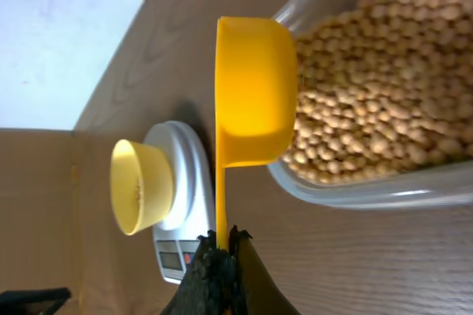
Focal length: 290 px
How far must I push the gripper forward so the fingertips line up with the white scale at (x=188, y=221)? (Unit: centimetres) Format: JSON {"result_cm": 21.1}
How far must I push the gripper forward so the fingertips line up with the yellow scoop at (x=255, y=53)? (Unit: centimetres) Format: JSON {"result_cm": 3.5}
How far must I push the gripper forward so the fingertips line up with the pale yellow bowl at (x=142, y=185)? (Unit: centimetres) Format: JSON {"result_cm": 19.4}
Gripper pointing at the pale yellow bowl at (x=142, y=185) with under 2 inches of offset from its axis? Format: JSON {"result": false}
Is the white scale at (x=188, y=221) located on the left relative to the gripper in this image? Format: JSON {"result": true}
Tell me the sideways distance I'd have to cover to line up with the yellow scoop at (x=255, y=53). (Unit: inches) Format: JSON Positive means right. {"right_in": 0.5}
